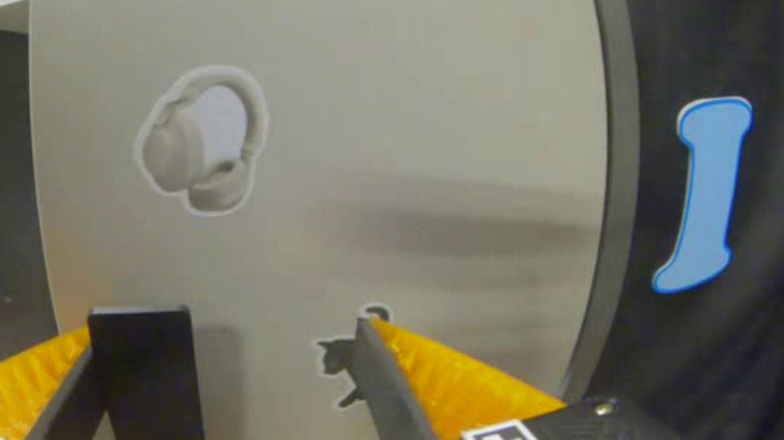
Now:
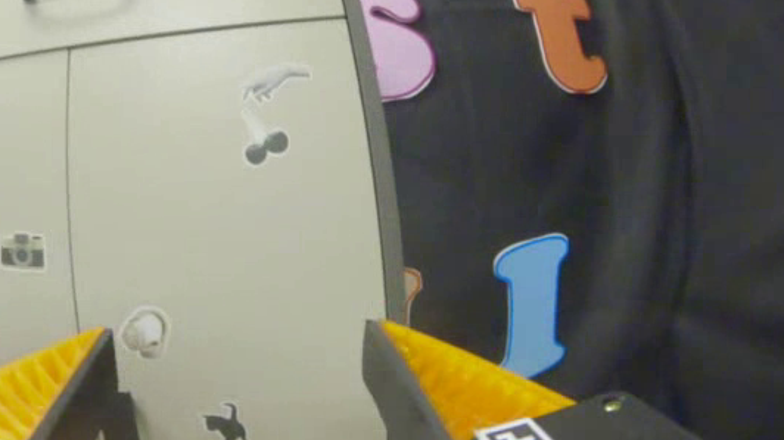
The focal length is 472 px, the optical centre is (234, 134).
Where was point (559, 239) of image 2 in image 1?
[742, 105]
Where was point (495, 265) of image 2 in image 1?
[679, 123]
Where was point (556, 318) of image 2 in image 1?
[731, 211]
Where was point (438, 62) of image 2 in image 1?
out of view
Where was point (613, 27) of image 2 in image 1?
out of view
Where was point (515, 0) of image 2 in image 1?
out of view
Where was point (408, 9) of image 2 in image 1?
out of view
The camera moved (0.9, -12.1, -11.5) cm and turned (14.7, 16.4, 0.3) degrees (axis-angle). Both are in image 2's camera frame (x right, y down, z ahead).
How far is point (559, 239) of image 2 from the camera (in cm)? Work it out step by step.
Match in image 1: (742, 105)
Lens distortion: too large to triangulate
Depth ~ 61.9 cm
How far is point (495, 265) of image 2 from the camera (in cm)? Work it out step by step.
Match in image 1: (679, 123)
Lens distortion: too large to triangulate
Depth ~ 62.7 cm
